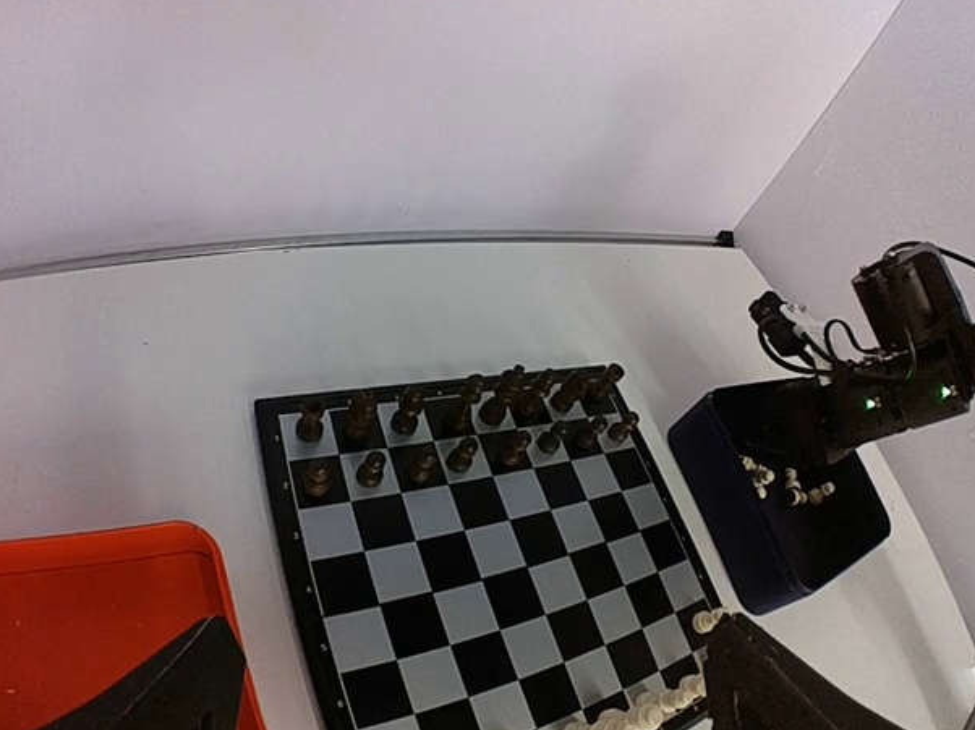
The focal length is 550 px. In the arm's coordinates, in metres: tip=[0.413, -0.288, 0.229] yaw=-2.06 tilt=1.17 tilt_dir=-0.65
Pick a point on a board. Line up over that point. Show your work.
Board: pixel (489, 606)
Where the gripper would land: (333, 718)
Offset right in the picture ≈ 0.084 m
Offset up in the picture ≈ 0.073 m
Picture right, in the arm's axes = (cos(yaw), sin(yaw)) = (cos(-2.06), sin(-2.06)) = (-0.470, -0.883)
Picture up, in the arm's axes = (-sin(yaw), cos(yaw)) = (0.883, -0.470)
Move = offset right × picture right + offset up × picture up = 0.084 × (-0.470, -0.883) + 0.073 × (0.883, -0.470) = (0.025, -0.108) m
Target = tip + move = (0.413, -0.288) + (0.025, -0.108) = (0.438, -0.396) m
Distance to move = √(0.025² + (-0.108)²) = 0.111 m
Lined up already (within 0.02 m)? 0.111 ≥ 0.02, so no
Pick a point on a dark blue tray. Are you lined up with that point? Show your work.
Dark blue tray: pixel (781, 552)
Where the gripper would land: (333, 718)
Offset right in the picture ≈ 0.295 m
Offset up in the picture ≈ 0.105 m
Picture right, in the arm's axes = (cos(yaw), sin(yaw)) = (cos(-2.06), sin(-2.06)) = (-0.470, -0.883)
Picture up, in the arm's axes = (-sin(yaw), cos(yaw)) = (0.883, -0.470)
Move = offset right × picture right + offset up × picture up = 0.295 × (-0.470, -0.883) + 0.105 × (0.883, -0.470) = (-0.046, -0.310) m
Target = tip + move = (0.413, -0.288) + (-0.046, -0.310) = (0.367, -0.598) m
Distance to move = √((-0.046)² + (-0.310)²) = 0.313 m
Lined up (within 0.02 m)? 0.313 ≥ 0.02, so no
